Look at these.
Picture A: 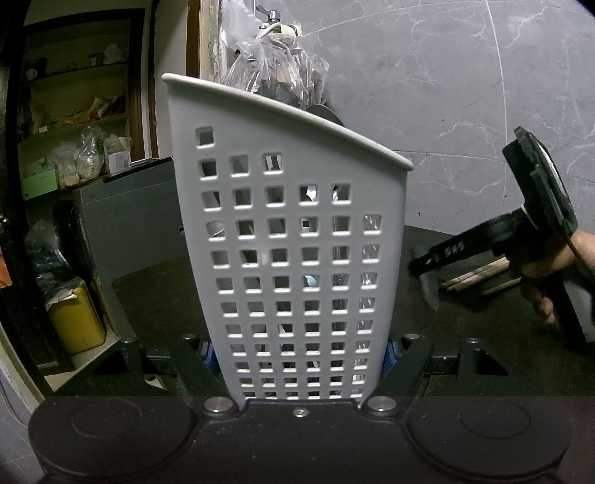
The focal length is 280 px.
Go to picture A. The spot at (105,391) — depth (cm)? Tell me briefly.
Roughly 5.3 cm.
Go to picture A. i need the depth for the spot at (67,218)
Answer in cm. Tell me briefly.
Estimated at 100.3 cm.
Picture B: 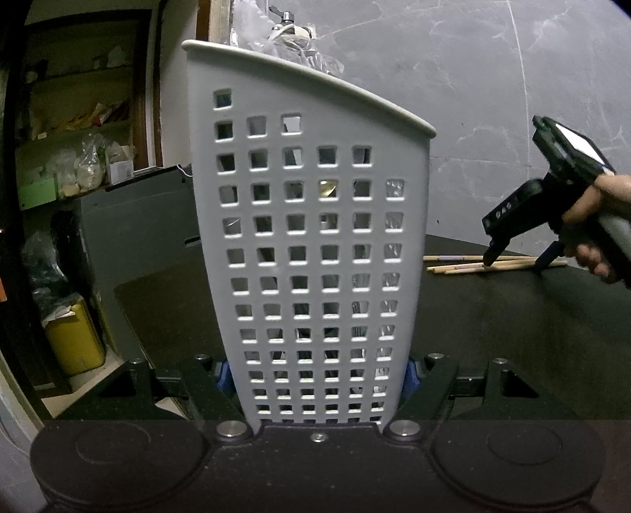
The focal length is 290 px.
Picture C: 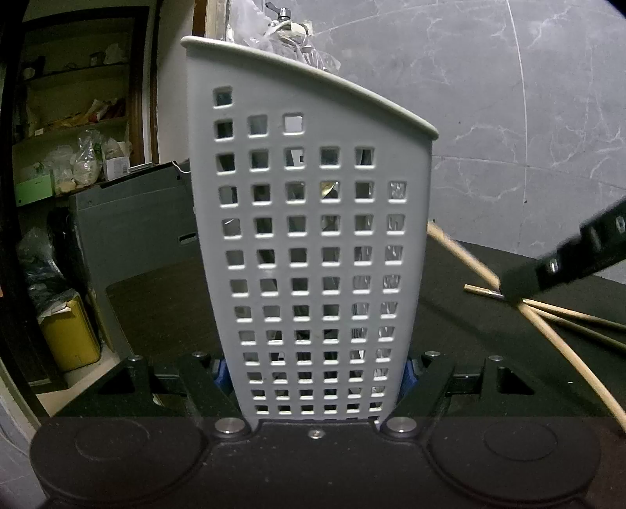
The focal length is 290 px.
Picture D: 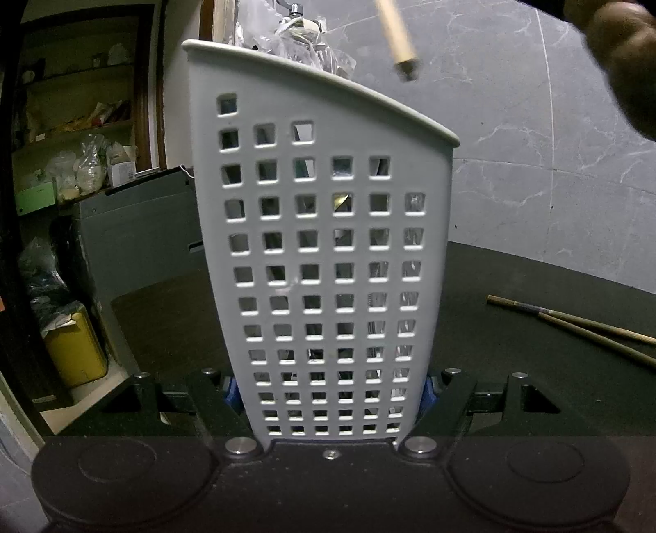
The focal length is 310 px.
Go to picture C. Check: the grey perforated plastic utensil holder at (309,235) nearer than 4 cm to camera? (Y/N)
N
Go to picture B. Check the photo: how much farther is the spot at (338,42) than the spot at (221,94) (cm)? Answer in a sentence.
The spot at (338,42) is 42.5 cm farther back.
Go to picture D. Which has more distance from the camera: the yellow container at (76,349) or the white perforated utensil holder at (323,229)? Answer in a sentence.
The yellow container is further away.
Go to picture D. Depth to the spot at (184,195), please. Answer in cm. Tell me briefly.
94.0 cm from the camera.
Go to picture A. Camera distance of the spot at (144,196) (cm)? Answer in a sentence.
That's 86.4 cm.
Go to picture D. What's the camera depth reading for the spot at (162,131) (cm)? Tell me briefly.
136.6 cm from the camera.
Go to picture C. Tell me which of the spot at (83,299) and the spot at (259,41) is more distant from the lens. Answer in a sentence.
The spot at (83,299) is further.
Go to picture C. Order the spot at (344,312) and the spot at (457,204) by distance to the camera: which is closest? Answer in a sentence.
It's the spot at (344,312).
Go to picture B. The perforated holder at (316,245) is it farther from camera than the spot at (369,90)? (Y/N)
N
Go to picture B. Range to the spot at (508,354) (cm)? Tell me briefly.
Estimated at 18.4 cm.
